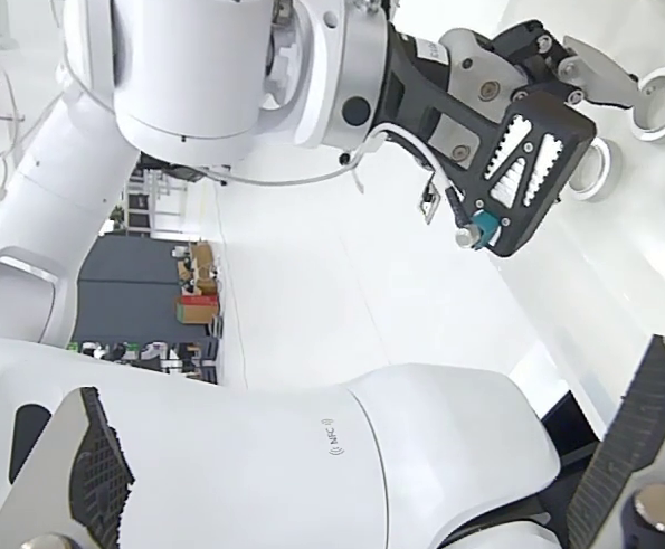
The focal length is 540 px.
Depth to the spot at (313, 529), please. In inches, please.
16 inches.
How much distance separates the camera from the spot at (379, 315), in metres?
2.28 metres.
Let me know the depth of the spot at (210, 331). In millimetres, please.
4380 millimetres.
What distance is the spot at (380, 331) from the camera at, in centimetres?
225 centimetres.
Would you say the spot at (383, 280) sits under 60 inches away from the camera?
No.
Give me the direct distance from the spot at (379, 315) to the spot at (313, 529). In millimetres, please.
1878 millimetres.
